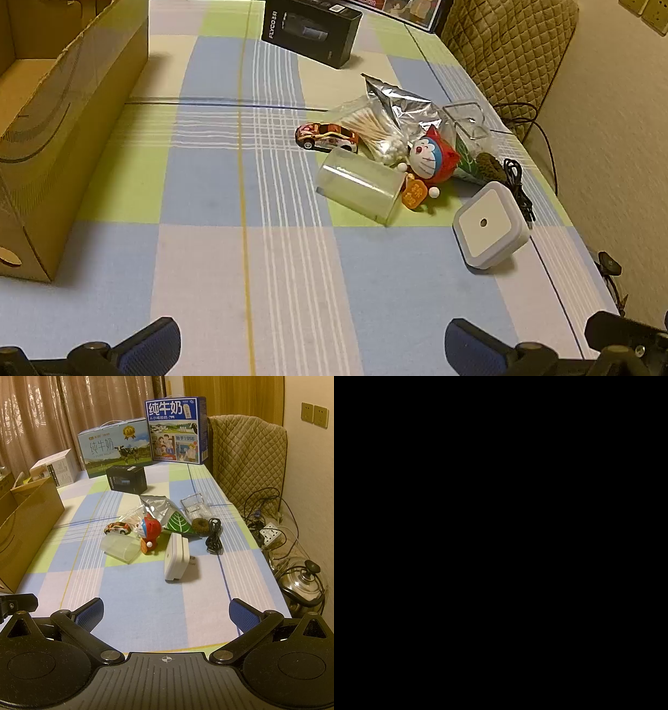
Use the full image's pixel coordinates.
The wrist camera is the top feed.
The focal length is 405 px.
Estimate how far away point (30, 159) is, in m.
0.200
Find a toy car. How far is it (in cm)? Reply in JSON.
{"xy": [327, 135], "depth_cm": 39.7}
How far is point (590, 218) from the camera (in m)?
0.837
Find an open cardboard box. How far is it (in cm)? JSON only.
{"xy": [25, 183], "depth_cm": 19.8}
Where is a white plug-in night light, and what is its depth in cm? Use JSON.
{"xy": [491, 232], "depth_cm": 32.5}
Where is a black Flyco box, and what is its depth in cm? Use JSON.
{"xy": [310, 25], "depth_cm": 49.6}
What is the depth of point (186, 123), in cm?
39.4
